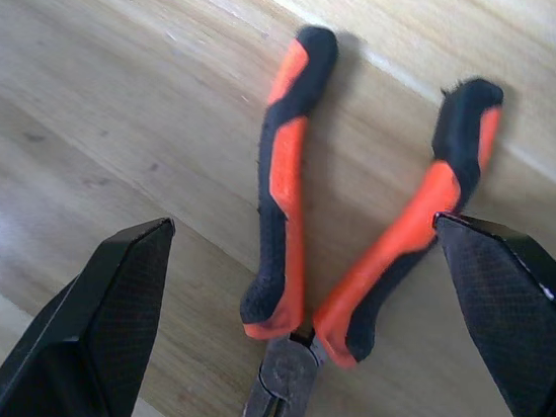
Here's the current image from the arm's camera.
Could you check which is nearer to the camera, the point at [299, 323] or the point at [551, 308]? point at [551, 308]
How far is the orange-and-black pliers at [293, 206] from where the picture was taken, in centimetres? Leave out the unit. 11.8
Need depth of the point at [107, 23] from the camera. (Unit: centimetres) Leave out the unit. 13.4
